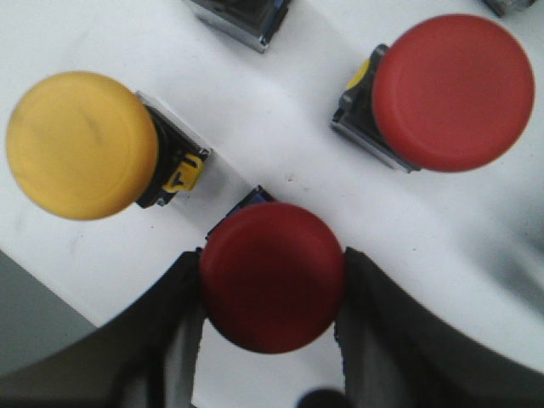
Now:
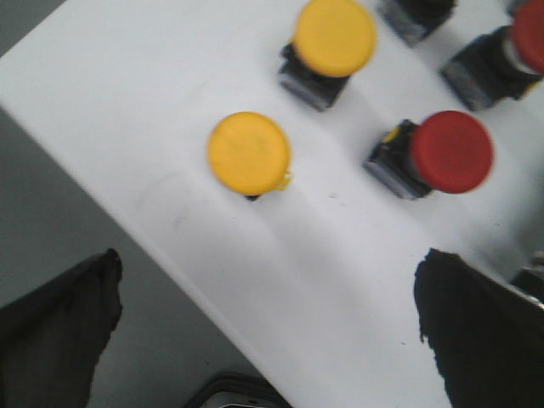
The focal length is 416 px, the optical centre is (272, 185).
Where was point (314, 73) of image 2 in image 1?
out of view
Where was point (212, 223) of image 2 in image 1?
[122, 237]
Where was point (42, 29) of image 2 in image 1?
out of view
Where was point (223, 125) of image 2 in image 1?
[24, 102]
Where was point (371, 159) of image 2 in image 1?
[335, 118]
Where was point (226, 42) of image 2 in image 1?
out of view
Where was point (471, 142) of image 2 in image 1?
[488, 72]
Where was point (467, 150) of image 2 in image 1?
[482, 88]
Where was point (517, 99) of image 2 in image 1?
out of view
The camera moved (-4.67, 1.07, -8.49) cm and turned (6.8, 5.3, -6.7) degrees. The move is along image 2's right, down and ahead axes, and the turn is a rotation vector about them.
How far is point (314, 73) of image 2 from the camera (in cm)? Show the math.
In image 1: out of view, so can't triangulate
Depth ≈ 21.3 cm
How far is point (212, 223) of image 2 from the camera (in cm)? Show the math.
In image 1: (122, 237)
Lens distortion: small
With the camera's turn undone = (122, 237) rotated by (-6.8, -5.3, 6.7) degrees = (65, 270)
Shift in x = 65 − 212 = -147 px
Pixels from centre = 65 − 272 = -207 px
Depth = (focal length × move right − pixels from centre × move ahead) / shift = (416 × (-4.67) − (-207) × (-8.49)) / (-147) = (-1942.72 − 1757.43) / (-147) = -3700.15 / (-147) = 25.2 cm
